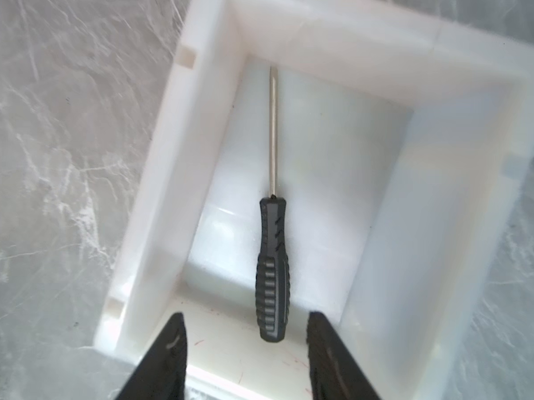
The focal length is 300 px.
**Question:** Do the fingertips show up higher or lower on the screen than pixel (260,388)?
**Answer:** Higher

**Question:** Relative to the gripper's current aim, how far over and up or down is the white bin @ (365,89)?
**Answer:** Right: 6.4 cm, then up: 4.7 cm

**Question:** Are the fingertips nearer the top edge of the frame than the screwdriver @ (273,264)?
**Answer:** No

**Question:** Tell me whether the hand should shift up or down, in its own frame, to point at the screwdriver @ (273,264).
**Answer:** Down

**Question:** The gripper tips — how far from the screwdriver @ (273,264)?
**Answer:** 7.6 cm

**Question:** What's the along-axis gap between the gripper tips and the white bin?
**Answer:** 10.8 cm

